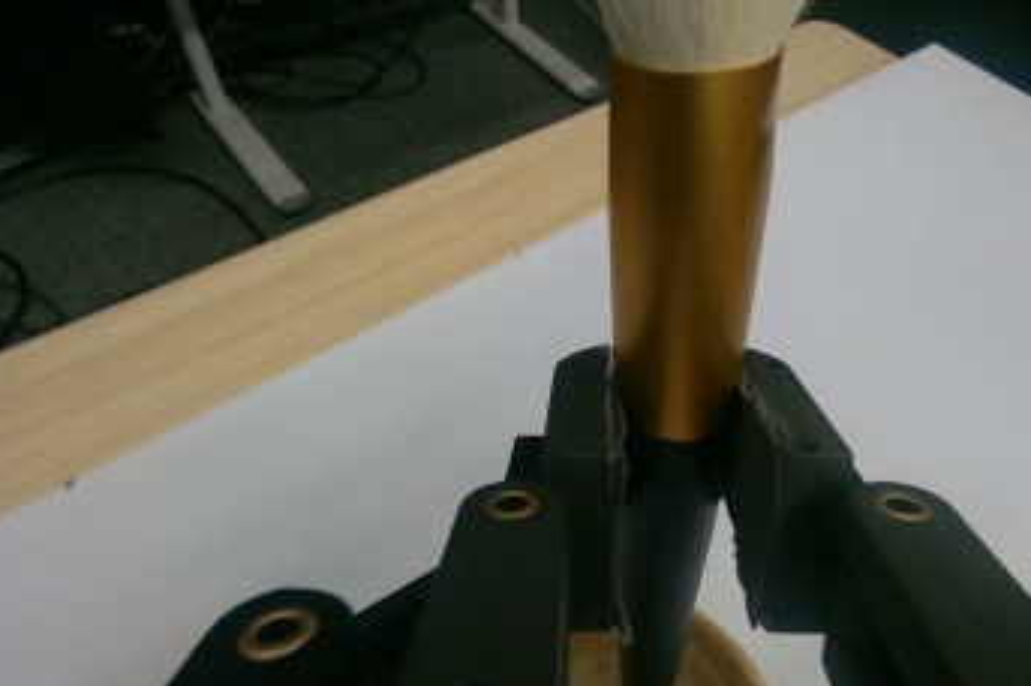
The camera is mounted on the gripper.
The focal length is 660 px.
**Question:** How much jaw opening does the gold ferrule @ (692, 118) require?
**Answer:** about 0.018 m

